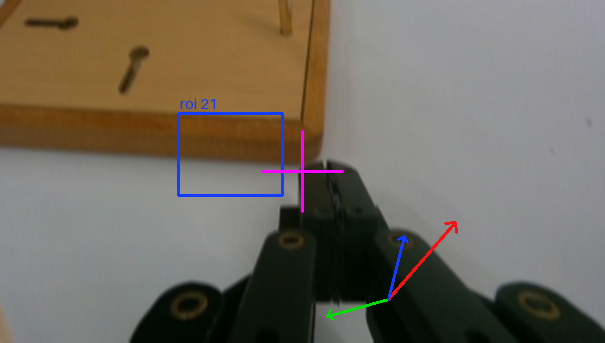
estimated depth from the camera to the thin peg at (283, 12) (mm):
144
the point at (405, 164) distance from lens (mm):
142
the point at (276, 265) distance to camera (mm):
61
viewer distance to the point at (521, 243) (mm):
126
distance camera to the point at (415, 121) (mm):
153
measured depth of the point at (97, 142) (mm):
137
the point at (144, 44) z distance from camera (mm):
147
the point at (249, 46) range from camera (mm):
147
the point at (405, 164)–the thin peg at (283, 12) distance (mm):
88
